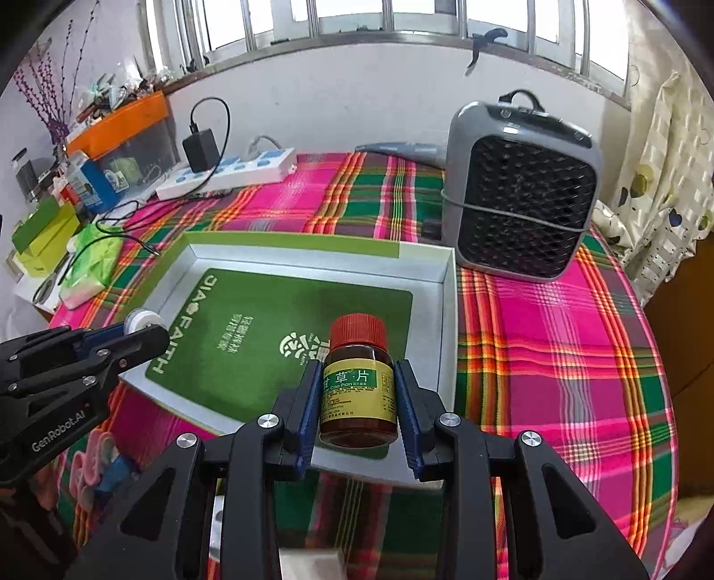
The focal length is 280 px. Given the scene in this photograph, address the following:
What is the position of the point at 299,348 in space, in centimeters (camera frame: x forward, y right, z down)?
(17.3, -3.6, 3.2)

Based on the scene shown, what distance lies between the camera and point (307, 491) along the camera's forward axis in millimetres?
117

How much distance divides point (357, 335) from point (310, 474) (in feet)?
0.269

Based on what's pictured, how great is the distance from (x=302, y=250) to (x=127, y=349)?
0.141 metres

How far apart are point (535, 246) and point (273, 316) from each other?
0.637 ft

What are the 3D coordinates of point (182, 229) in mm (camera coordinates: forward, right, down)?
(291, -219, -88)

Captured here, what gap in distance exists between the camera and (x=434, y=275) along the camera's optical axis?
0.630 ft

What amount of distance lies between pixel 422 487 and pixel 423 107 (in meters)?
0.554

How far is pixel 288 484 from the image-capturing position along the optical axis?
120 mm

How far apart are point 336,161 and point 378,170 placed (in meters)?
0.073

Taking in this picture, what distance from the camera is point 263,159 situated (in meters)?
0.347

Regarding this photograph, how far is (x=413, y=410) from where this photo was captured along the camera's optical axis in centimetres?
8.1

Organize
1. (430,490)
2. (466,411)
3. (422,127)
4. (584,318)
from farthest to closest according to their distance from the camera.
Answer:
(422,127) > (584,318) > (466,411) > (430,490)

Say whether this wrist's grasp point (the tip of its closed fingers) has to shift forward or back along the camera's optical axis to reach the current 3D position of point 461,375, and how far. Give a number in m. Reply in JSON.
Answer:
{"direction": "forward", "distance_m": 0.025}

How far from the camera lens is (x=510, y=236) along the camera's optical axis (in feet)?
0.539

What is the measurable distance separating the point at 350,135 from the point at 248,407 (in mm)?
518

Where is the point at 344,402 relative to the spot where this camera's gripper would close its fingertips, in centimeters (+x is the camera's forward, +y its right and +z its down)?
(-3.6, -0.5, 0.0)

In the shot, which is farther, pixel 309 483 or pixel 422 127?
pixel 422 127

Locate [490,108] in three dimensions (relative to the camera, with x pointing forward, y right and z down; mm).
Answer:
(120, 81, -114)

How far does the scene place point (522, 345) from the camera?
0.161m

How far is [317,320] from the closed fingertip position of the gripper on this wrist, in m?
0.066

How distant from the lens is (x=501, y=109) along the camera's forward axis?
118mm

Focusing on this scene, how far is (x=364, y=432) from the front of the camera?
8.8 cm

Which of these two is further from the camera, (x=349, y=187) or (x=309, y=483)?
(x=349, y=187)

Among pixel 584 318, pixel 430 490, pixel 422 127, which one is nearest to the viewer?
pixel 430 490

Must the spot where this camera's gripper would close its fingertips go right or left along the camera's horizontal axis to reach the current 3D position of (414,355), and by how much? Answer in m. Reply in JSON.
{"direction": "right", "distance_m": 0.036}

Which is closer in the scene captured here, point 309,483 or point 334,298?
point 309,483
